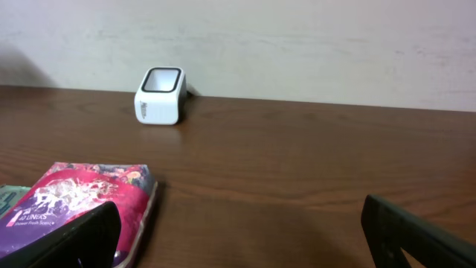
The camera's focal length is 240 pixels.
fingertip plane to the teal packet at [12, 193] (cm):
15
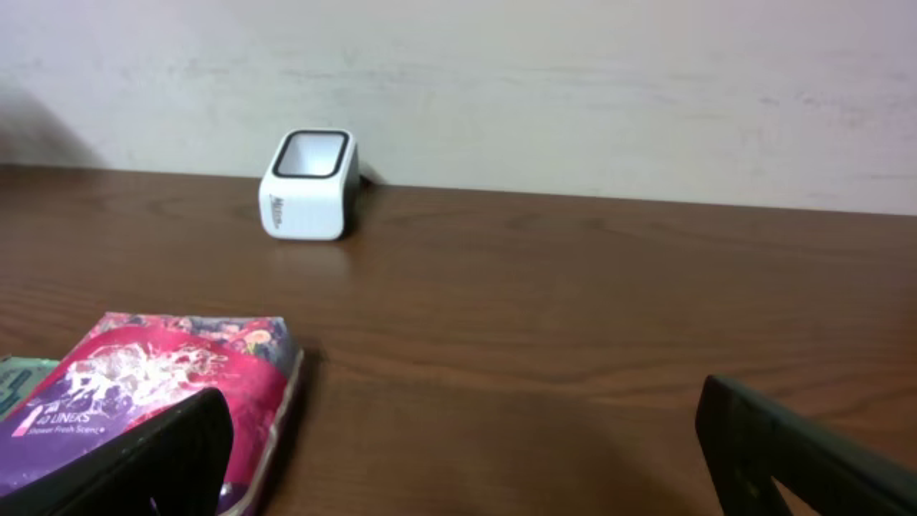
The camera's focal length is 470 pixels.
fingertip plane to the teal packet at [23, 371] (cm):
15
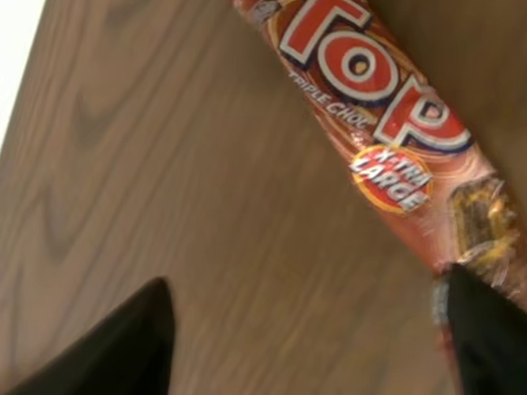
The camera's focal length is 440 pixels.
fingertip plane to the red-brown chocolate bar at [428, 181] (cm):
8
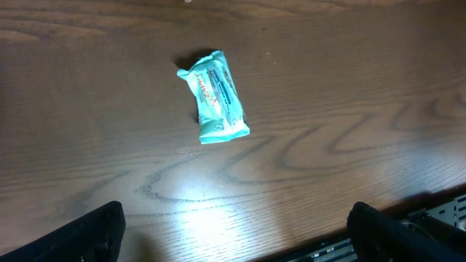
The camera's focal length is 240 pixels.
fingertip plane to the teal packet at [223, 126] (cm):
21
